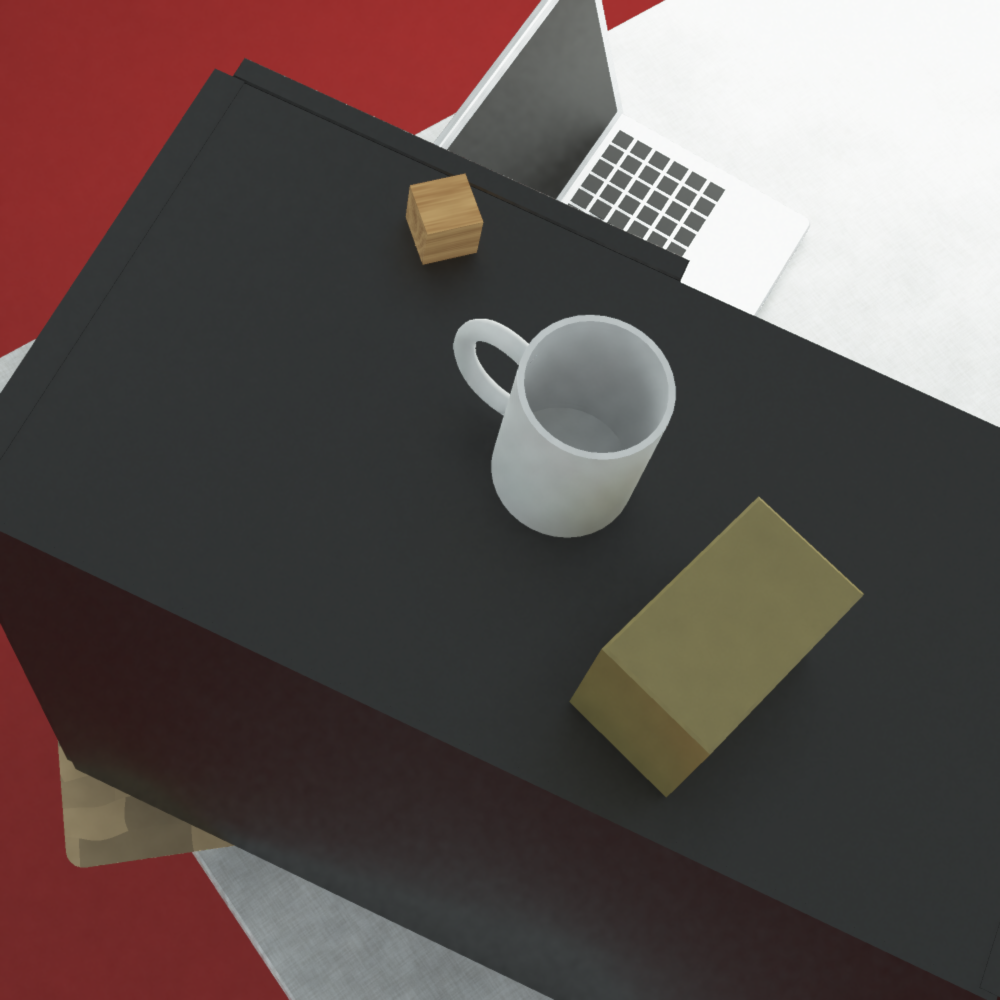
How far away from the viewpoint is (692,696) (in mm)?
668

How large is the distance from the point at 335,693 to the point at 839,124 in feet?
3.25

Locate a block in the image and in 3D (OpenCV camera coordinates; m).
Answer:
(712,645), at (0.088, 0.060, 0.678)

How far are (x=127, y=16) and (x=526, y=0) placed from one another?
0.56 metres

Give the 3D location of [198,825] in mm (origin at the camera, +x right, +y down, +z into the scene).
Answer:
(-221, 239, 1205)

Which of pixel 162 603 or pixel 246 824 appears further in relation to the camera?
pixel 246 824

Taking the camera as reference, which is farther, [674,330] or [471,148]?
[471,148]

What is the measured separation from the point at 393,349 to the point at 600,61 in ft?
2.32

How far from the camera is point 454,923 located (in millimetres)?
1107

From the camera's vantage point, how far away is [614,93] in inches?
57.85

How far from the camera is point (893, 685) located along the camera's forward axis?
2.530 ft

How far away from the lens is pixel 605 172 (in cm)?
146.8

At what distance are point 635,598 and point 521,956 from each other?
0.43 metres

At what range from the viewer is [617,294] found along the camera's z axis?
834 mm

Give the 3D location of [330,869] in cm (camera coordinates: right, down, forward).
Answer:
(-11.7, 25.4, 113.0)

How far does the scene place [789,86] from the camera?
1.55 meters

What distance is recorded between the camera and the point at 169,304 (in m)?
0.80

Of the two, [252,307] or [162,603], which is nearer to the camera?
[162,603]
